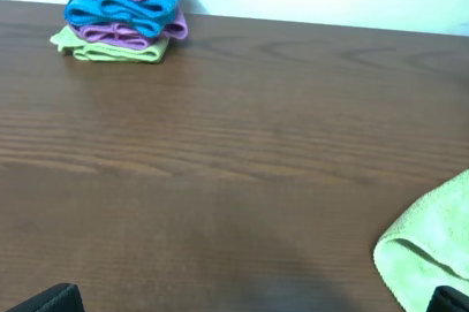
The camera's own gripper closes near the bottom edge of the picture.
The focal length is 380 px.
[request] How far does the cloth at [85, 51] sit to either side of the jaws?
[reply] Left by 7.6 inches
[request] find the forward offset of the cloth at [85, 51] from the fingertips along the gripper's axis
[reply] 15.0 inches
